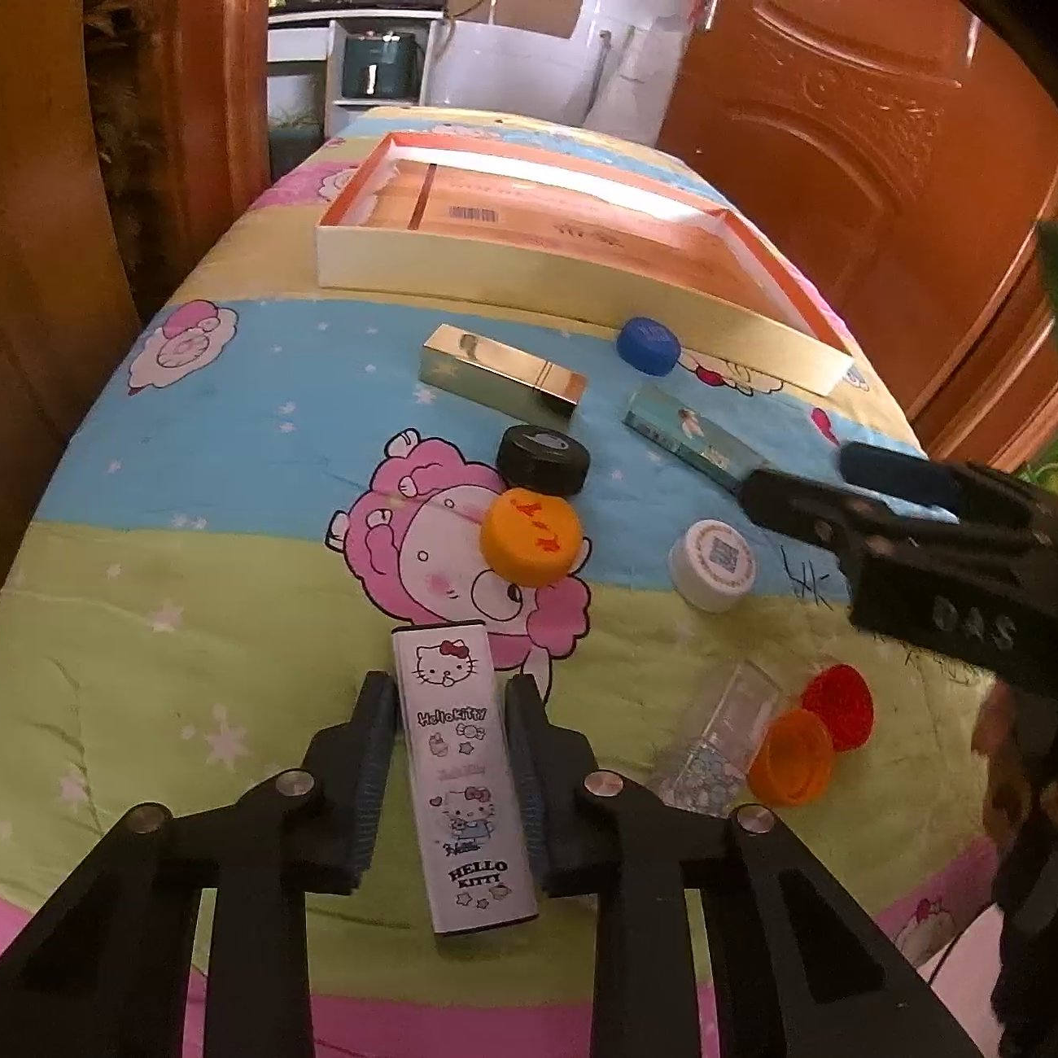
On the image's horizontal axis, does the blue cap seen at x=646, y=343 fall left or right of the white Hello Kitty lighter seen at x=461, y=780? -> right
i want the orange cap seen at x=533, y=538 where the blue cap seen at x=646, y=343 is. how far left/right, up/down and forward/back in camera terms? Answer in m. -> 0.064 to the right, 0.091 up and 0.058 forward
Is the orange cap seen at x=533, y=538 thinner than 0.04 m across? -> yes
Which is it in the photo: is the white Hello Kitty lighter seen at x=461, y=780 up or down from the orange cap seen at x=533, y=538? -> down
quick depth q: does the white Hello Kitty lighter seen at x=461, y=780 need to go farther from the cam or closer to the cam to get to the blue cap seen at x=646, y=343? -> farther
